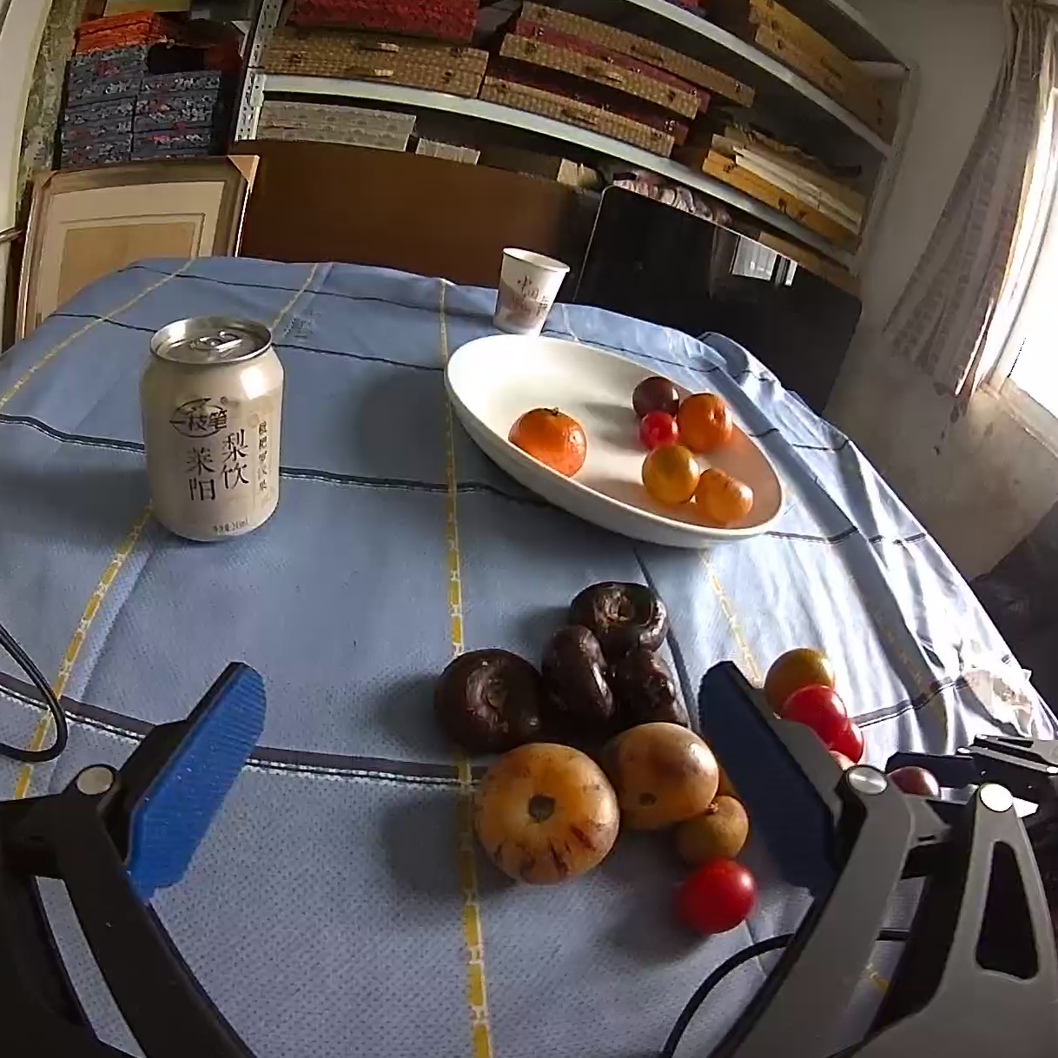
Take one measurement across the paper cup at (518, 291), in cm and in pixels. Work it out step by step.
Actual size ~ 6.0 cm
Endpoints: (498, 287), (555, 298)
Size in the image = sqrt((555 - 498)**2 + (298 - 287)**2) = 58 px
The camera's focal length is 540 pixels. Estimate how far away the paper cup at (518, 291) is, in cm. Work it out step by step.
Distance from the camera = focal length * actual size / size in the image = 540 * 6.0 / 58 = 55.9 cm
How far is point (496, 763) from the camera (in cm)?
15.8
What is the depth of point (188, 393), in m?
0.178
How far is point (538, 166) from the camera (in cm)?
119.5
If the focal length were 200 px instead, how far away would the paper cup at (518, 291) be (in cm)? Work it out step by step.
Distance from the camera = focal length * actual size / size in the image = 200 * 6.0 / 58 = 20.7 cm
